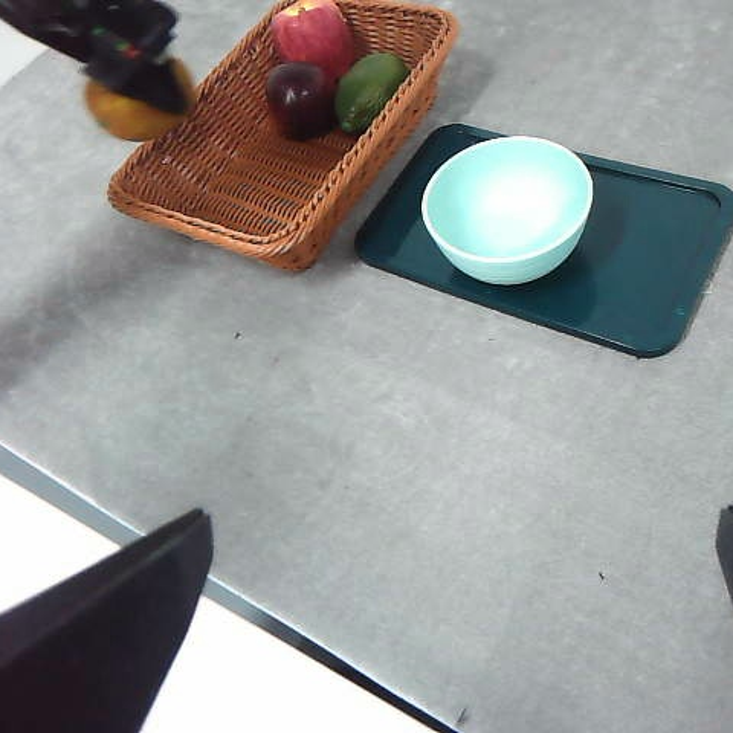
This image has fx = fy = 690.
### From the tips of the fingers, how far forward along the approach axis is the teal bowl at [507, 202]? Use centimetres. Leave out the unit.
43.5

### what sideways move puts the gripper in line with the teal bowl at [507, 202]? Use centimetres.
right by 3.3

